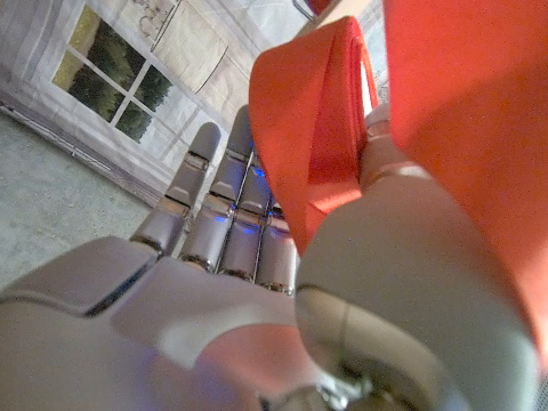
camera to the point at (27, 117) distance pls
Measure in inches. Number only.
20.9
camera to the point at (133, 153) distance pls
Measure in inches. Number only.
24.1
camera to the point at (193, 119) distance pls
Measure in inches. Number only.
22.9
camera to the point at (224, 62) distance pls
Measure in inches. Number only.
20.7
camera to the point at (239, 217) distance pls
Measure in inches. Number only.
4.7
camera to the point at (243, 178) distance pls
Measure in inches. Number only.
5.0
